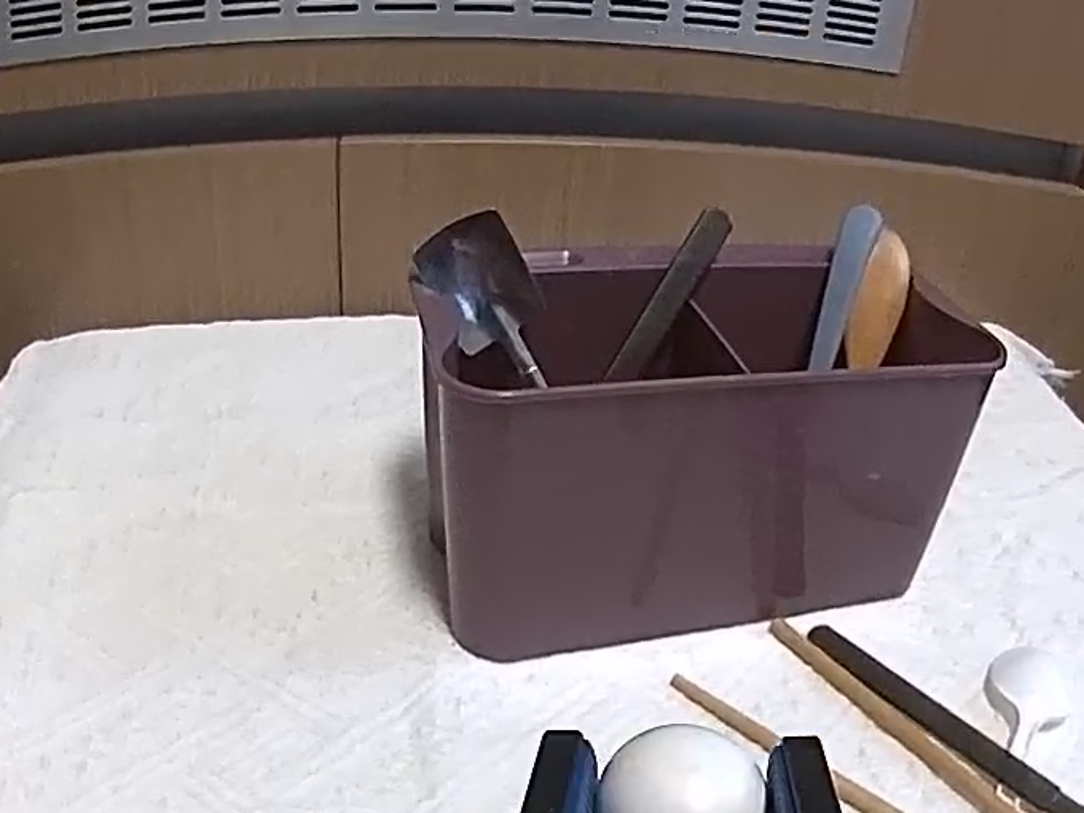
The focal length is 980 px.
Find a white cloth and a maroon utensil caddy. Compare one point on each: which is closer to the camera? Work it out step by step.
White cloth: at (179, 729), depth ≈ 27.3 cm
Maroon utensil caddy: at (737, 483), depth ≈ 30.3 cm
Comparison: 27.3 < 30.3
Closer: white cloth
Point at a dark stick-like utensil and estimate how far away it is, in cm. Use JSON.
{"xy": [711, 225], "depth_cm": 33.4}
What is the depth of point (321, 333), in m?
0.474
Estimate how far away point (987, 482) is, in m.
0.443
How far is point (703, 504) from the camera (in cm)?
30.4
